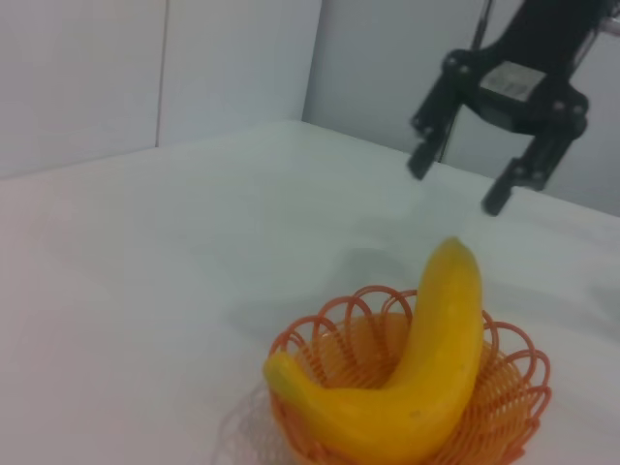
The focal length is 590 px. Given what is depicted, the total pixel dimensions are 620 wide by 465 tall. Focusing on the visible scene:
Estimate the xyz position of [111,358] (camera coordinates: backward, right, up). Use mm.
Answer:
(-337, -108, -70)

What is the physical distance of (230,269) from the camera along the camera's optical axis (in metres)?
0.46

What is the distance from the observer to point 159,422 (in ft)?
0.98

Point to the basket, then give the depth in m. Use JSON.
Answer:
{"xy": [518, 397], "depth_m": 0.304}

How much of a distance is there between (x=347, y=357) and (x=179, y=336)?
110 millimetres

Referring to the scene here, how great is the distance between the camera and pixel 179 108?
0.71 meters

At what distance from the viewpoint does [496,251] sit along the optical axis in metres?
0.61

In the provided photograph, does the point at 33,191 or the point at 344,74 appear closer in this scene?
the point at 33,191

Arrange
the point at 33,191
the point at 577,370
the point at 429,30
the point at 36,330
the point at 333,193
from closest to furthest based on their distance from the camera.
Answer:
1. the point at 36,330
2. the point at 577,370
3. the point at 33,191
4. the point at 333,193
5. the point at 429,30

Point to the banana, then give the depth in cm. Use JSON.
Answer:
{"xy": [417, 383], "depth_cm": 27.4}

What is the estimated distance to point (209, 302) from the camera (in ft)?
1.35

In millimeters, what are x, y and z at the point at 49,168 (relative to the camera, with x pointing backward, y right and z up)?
(-569, -242, 64)

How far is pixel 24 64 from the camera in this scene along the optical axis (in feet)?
1.66

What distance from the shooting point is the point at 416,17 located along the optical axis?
90.5 cm

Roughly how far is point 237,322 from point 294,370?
147 millimetres

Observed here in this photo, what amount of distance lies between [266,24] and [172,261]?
479 millimetres

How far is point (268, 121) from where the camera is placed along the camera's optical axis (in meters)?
0.91

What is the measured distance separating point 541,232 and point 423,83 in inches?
13.58

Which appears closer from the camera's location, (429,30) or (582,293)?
(582,293)
